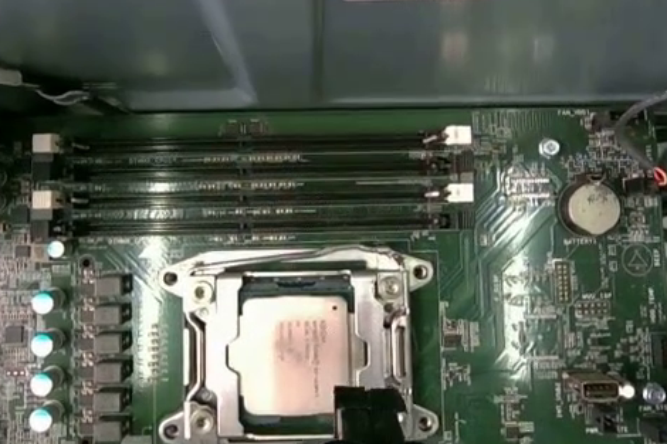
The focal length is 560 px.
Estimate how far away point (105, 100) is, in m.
0.210
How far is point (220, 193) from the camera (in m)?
0.212
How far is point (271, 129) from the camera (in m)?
0.217
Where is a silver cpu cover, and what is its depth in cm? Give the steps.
Location: (285, 325)
Edges: (184, 354), (411, 348)
Size in pixels = sqrt((411 - 184)^2 + (354 - 348)^2) = 227 px
Physical size: about 8.3 cm
Distance from the camera = focal length * physical size / size in pixels = 560 * 8.3 / 227 = 20.5 cm
